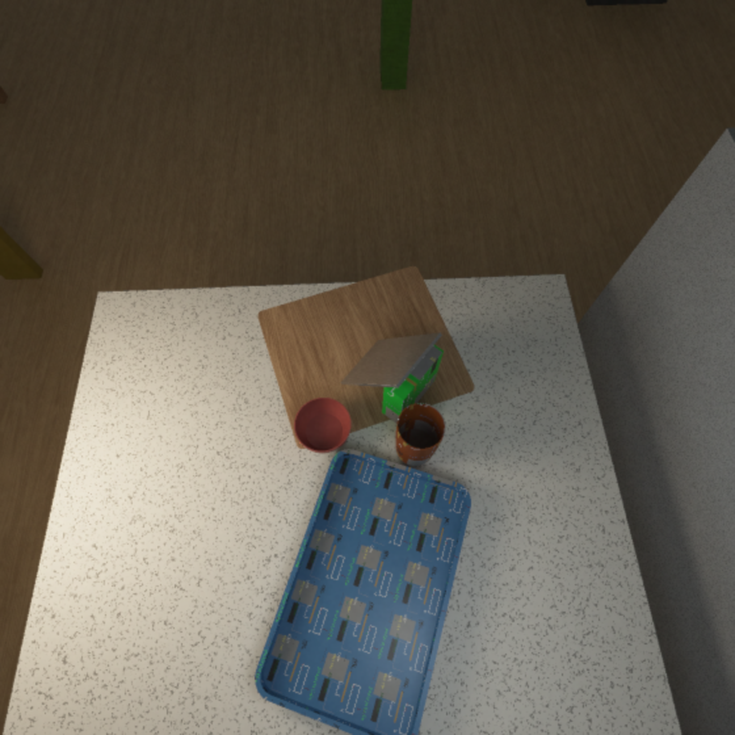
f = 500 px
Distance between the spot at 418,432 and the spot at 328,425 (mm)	162
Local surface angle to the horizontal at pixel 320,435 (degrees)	0
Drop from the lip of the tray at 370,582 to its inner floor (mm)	26
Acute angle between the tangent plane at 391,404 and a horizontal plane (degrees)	90
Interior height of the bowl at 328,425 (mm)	40
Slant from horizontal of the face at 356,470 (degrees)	0
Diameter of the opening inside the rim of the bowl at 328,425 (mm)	95
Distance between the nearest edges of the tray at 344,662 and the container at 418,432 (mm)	10
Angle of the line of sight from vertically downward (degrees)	25
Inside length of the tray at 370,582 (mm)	367
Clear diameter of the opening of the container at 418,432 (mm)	73
